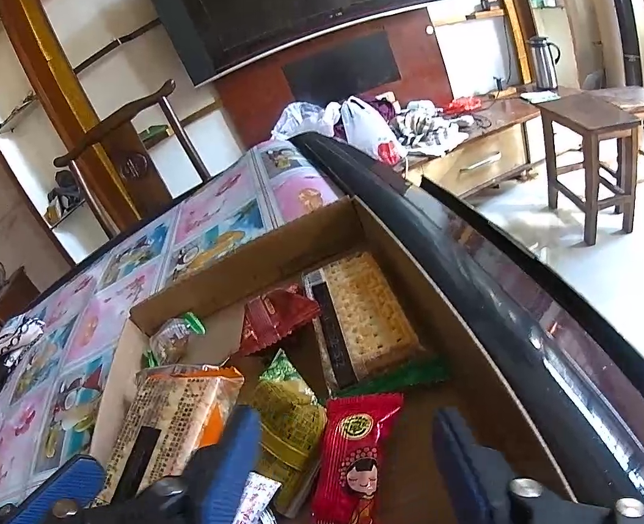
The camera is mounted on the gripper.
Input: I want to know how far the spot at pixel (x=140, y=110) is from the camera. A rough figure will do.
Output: Approximately 101 centimetres.
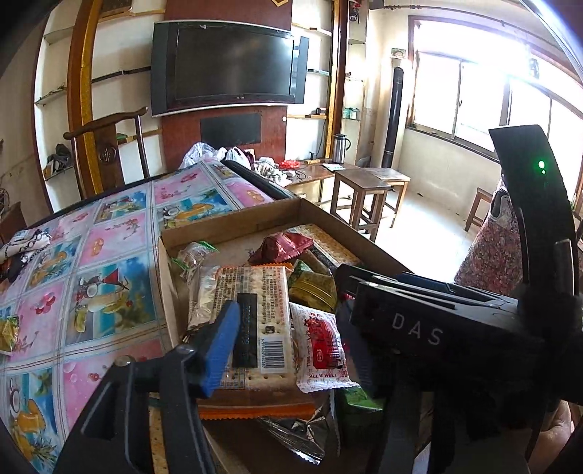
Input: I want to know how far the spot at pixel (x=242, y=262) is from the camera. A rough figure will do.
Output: Approximately 25 centimetres.
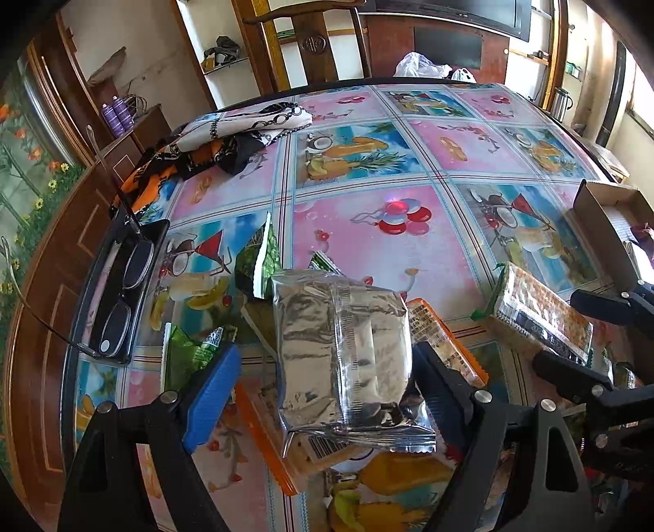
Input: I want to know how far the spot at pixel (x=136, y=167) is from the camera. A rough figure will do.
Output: Approximately 31 centimetres.
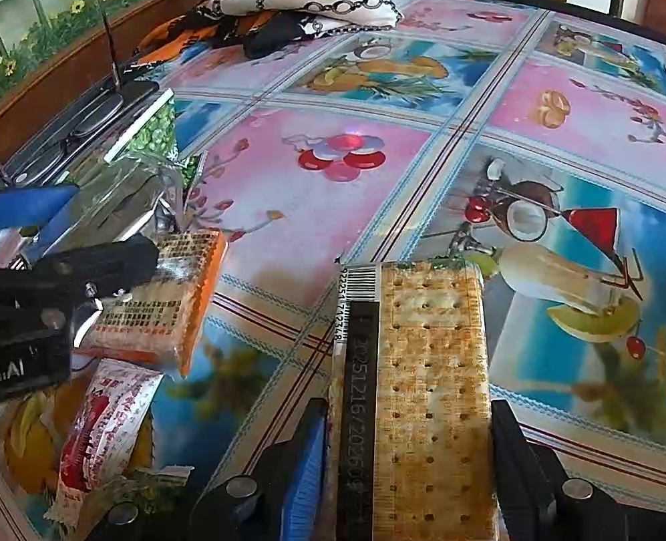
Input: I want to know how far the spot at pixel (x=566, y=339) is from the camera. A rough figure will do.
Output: Approximately 13 centimetres.
